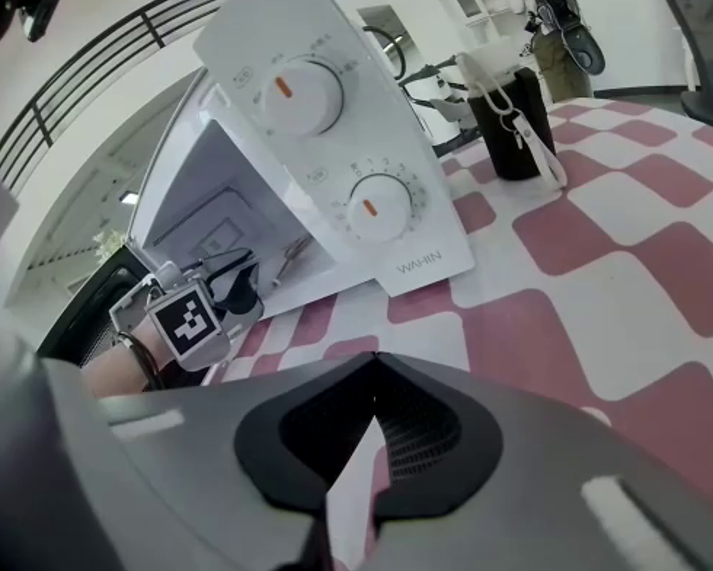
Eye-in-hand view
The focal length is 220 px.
Q1. Give the depth of pixel x=537, y=386 relative to the camera. No need to be exact. Reply in plain English.
A1. The camera sees pixel x=537, y=386 at a depth of 9 cm.

Q2. nearer the camera? the black cup at x=505, y=120 or pixel x=221, y=245
Reply in plain English.
A2. Of the two, the black cup at x=505, y=120 and pixel x=221, y=245, the one nearest the camera is the black cup at x=505, y=120.

Q3. Which is closer: pixel x=368, y=359, pixel x=444, y=411? Reply in plain English.
A3. Of pixel x=368, y=359 and pixel x=444, y=411, the shallower in depth is pixel x=444, y=411.

Q4. Say which is nearer to the lens: pixel x=229, y=95 or pixel x=445, y=77. Reply in plain English.
A4. Between pixel x=229, y=95 and pixel x=445, y=77, the one that comes first in depth is pixel x=229, y=95.

